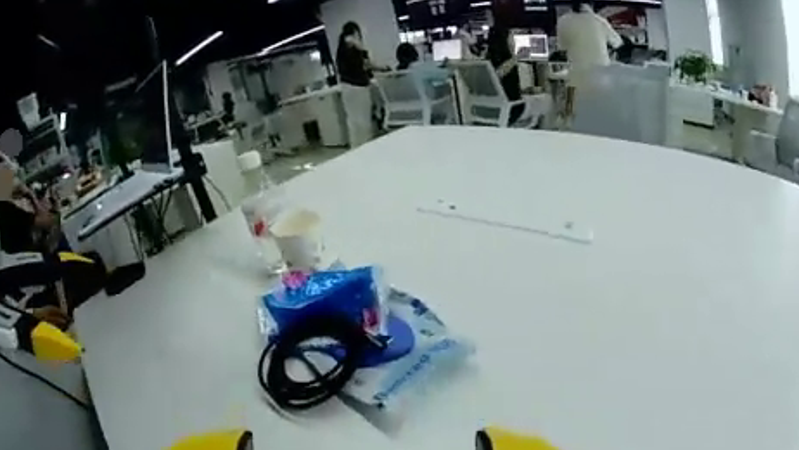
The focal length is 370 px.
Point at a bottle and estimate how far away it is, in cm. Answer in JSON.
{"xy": [262, 203], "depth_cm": 47.2}
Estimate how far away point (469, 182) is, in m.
0.67
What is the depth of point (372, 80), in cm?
326.9
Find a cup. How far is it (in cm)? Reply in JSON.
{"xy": [296, 229], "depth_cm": 47.9}
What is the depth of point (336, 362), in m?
0.34
